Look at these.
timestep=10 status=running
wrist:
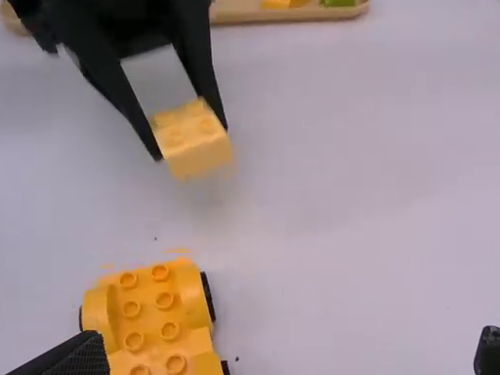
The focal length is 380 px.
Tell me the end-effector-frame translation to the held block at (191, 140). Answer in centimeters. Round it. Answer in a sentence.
To land the fingertips on the held block at (191, 140), translate the gripper 5 cm to the left, 2 cm up and 11 cm forward.
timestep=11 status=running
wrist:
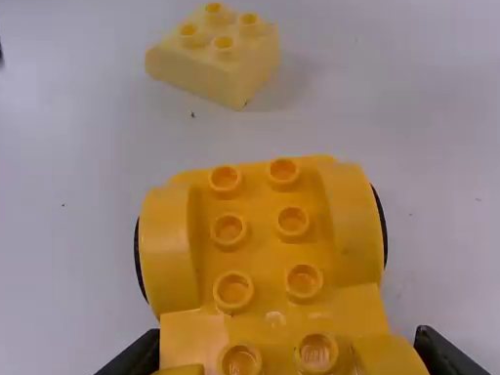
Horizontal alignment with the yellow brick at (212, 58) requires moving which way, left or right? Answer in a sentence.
The yellow brick at (212, 58) lies to the gripper's left.
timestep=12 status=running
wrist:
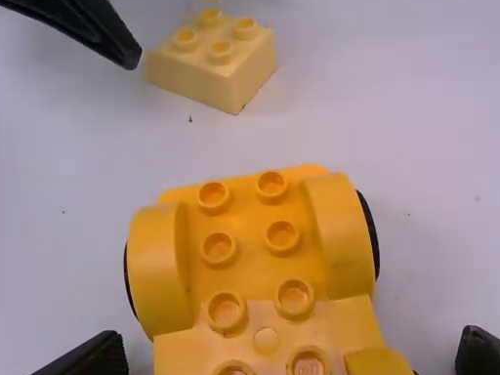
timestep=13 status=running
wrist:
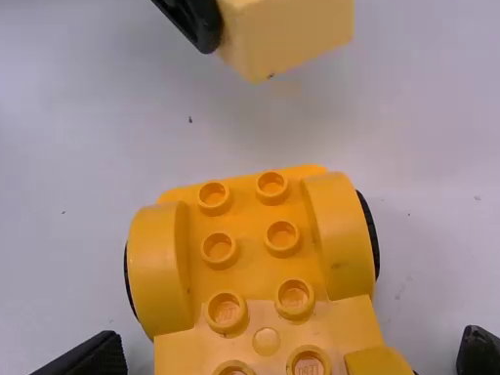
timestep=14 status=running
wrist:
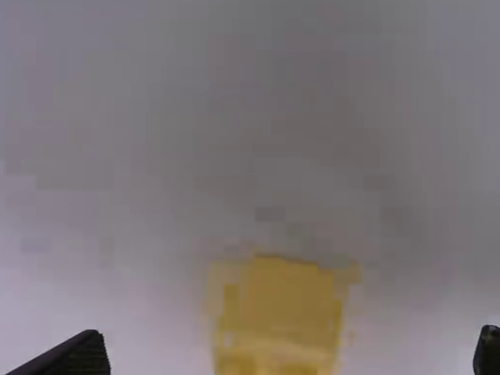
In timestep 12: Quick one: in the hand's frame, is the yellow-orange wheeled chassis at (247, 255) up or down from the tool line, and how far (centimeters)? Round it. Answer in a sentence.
From the hand camera's perspective, the yellow-orange wheeled chassis at (247, 255) is offset from the gripper centerline by 2 cm up.
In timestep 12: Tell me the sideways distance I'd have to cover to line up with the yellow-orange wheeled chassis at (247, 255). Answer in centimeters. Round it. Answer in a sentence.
To line the gripper up with the yellow-orange wheeled chassis at (247, 255), it needs to move 1 cm to the left.
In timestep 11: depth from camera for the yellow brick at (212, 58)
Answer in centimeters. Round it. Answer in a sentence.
From where the picture was taken, the yellow brick at (212, 58) is about 14 cm away.
